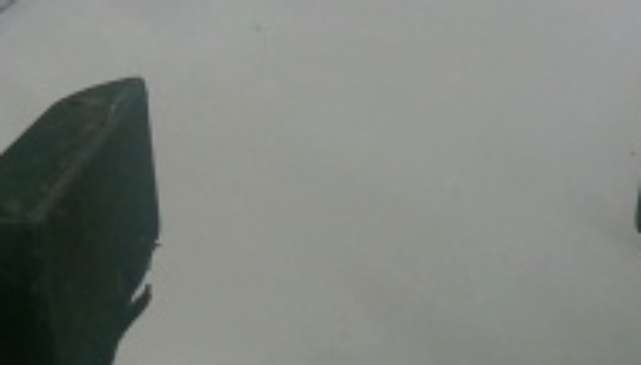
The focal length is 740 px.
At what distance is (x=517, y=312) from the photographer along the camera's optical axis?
0.18 metres

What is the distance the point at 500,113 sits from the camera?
0.22 meters

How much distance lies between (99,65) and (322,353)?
0.440 ft

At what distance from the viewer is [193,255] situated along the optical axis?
0.20 m

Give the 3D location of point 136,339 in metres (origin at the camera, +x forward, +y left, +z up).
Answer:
(0.188, 0.046, -0.039)

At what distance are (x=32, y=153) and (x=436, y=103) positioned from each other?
15.9 centimetres

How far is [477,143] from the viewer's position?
0.21 meters

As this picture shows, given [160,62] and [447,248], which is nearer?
[447,248]

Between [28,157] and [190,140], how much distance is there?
0.15 m

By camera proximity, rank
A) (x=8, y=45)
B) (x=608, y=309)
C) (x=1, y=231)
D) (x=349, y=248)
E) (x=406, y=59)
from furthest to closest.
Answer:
(x=8, y=45) → (x=406, y=59) → (x=349, y=248) → (x=608, y=309) → (x=1, y=231)

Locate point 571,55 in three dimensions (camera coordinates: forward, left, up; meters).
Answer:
(0.229, -0.080, 0.040)

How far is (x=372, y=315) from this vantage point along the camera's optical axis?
0.18 m

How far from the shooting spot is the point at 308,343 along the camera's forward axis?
7.15 inches

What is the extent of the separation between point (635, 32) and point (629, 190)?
65 millimetres

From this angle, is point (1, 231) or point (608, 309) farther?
point (608, 309)

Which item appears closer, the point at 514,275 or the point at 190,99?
the point at 514,275

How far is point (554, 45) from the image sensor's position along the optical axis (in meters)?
0.23

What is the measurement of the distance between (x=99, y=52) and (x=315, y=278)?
12.3cm

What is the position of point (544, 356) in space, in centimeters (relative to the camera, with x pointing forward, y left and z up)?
(17.2, -5.2, -4.0)

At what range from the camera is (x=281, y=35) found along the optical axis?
0.828 ft

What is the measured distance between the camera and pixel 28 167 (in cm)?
7.9

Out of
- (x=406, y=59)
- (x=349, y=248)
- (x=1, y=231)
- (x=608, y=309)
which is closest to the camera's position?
(x=1, y=231)

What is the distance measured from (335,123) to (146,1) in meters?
0.10
